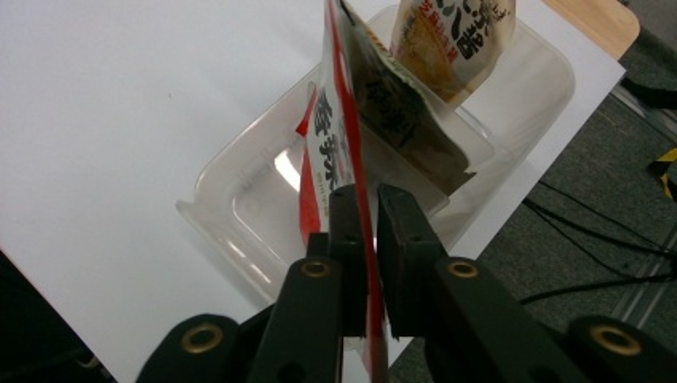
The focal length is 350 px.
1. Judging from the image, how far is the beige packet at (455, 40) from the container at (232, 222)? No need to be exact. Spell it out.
Two hundred one millimetres
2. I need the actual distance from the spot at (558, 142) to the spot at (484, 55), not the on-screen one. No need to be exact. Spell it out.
One hundred sixty-five millimetres
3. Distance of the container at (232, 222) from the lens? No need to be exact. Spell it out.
Two hundred sixty-nine millimetres
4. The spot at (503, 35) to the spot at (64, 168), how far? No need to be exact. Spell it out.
Three hundred seventeen millimetres
